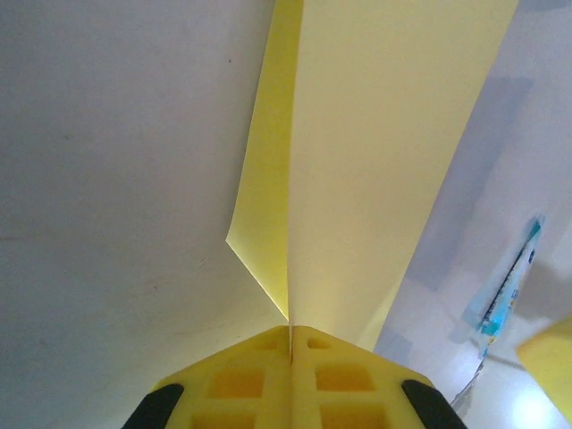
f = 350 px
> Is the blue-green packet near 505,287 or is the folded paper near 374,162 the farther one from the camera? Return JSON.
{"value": "blue-green packet"}
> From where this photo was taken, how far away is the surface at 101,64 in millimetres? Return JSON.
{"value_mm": 50}
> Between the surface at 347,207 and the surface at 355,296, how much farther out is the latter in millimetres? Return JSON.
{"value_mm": 30}
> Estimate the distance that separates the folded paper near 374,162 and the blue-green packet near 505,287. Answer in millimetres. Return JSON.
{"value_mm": 373}
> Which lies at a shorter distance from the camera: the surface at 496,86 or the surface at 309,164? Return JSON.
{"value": "surface at 309,164"}
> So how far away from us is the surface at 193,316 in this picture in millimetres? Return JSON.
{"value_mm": 82}
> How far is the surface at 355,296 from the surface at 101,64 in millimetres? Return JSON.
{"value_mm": 114}
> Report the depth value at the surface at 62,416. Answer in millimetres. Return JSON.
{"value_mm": 68}
